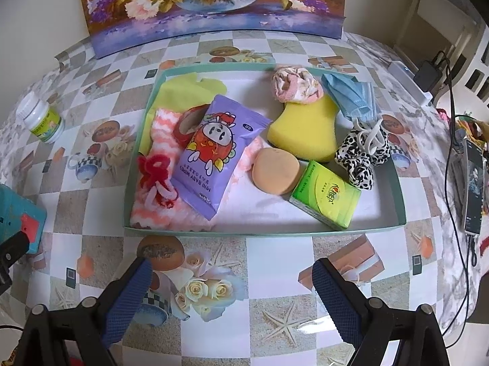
**Question:** Now find how far the green tray at (388, 168) is from the purple cartoon packet at (206, 165). Measure in cm. Number only.
**Answer:** 21.1

**Question:** Compute the depth of the purple cartoon packet at (206, 165) in camera coordinates. Measure in cm. Number only.
**Answer:** 17.3

**Question:** What is the real-world size of the purple cartoon packet at (206, 165) at its longest? Measure in cm. Number only.
**Answer:** 10.0

**Question:** Find the depth of the green tray at (388, 168). Measure in cm. Number only.
**Answer:** 19.4

